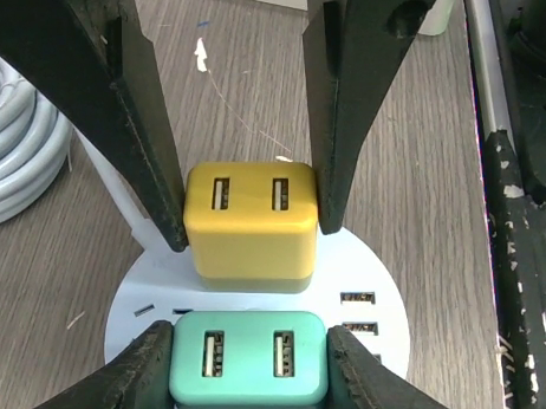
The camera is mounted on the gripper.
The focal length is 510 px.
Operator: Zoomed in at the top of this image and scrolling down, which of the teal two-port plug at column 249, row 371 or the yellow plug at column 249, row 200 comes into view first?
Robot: The yellow plug
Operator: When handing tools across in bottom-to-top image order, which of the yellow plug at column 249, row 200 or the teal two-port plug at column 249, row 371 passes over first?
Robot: The teal two-port plug
